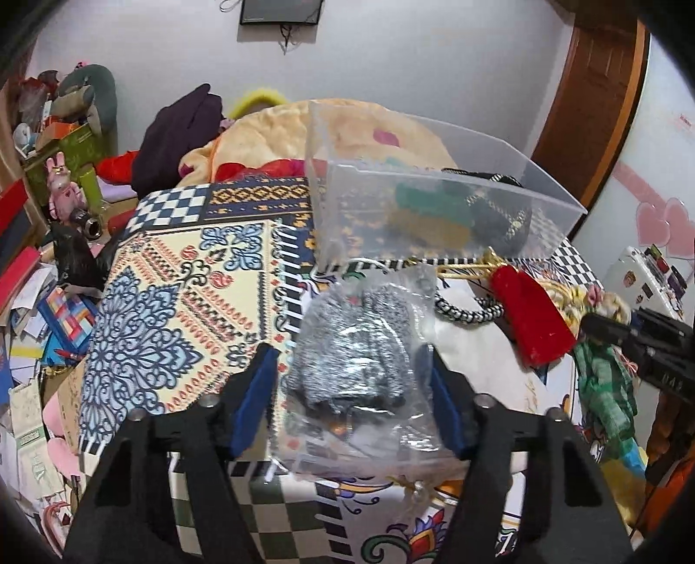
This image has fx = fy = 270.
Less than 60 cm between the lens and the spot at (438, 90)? nope
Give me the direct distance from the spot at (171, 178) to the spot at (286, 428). 69.9 cm
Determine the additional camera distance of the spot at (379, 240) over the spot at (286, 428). 6.3 cm
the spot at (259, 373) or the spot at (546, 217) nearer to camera the spot at (259, 373)
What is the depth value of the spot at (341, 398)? 9.2 cm
